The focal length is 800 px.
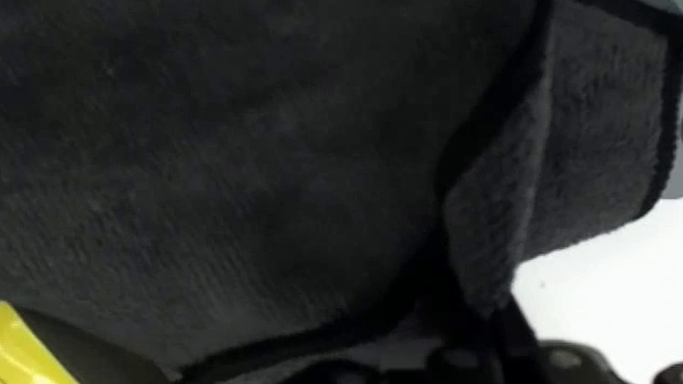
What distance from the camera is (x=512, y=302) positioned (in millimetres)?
152

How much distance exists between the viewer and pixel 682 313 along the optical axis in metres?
0.239

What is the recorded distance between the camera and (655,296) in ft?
0.781

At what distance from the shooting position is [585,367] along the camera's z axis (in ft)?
0.414

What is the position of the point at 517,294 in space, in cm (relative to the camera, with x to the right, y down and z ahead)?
(5.1, 3.0, 23.4)

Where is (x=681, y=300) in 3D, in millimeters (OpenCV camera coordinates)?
(100, 32, 239)

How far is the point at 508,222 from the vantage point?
0.484ft

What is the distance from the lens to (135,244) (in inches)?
6.50

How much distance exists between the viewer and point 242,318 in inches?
6.37

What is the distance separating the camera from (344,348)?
15.2 centimetres

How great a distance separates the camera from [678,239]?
23.6cm
